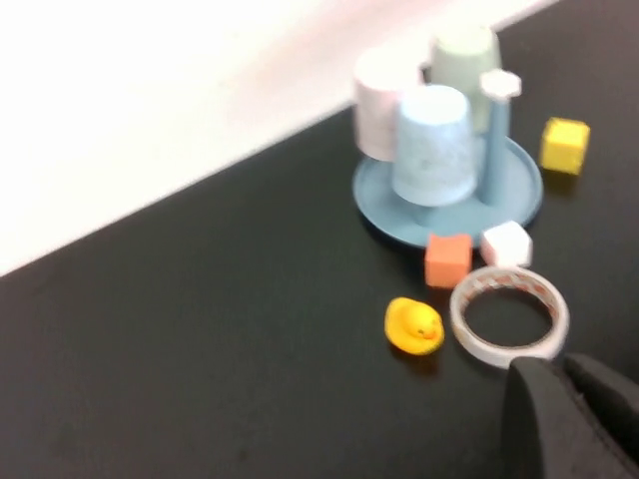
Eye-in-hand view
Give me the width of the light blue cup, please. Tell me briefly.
Best guess: 67mm.
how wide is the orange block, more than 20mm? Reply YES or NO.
YES
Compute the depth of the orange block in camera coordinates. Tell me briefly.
The camera is 551mm from the orange block.
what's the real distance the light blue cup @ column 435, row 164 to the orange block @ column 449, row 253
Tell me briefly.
Approximately 84mm.
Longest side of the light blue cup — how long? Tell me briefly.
It comes to about 105mm.
